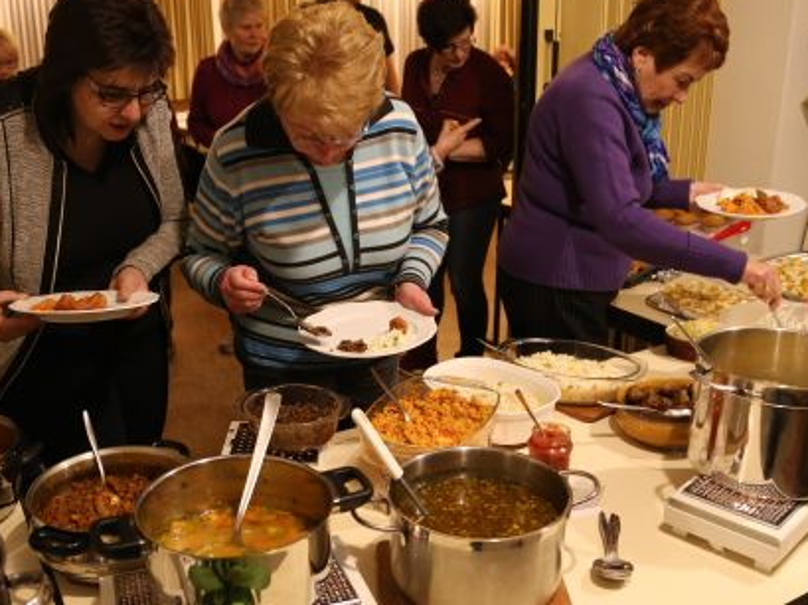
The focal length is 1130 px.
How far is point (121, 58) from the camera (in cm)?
193.1
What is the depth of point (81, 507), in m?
1.681
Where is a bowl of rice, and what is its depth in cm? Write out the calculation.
Position in the image: (577, 366)
Opposite edges: (502, 348), (639, 378)
Size in pixels = √((639 − 502)² + (378 − 348)²) = 140 px
True size ≈ 28.1 cm
Distance from the camera = focal length × true size / size in pixels = 1130 × 28.1 / 140 = 226.8 cm
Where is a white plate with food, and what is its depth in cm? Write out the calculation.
Position in the image: (81, 305)
Opposite edges: (10, 309), (159, 299)
Size in pixels = √((159 − 10)² + (309 − 299)²) = 149 px
True size ≈ 26.8 cm
Distance from the camera = focal length × true size / size in pixels = 1130 × 26.8 / 149 = 203.2 cm
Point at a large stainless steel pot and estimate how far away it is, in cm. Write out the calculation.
Position in the image: (269, 495)
Opposite edges: (143, 534), (370, 497)
Size in pixels = √((370 − 143)² + (534 − 497)²) = 230 px
True size ≈ 31.9 cm
Distance from the camera = focal length × true size / size in pixels = 1130 × 31.9 / 230 = 156.7 cm
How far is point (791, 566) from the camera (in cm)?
169.0
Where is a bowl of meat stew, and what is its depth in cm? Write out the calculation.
Position in the image: (93, 509)
Opposite edges: (44, 560), (153, 447)
Size in pixels = √((153 − 44)² + (560 − 447)²) = 157 px
True size ≈ 23.2 cm
Distance from the camera = focal length × true size / size in pixels = 1130 × 23.2 / 157 = 167.0 cm
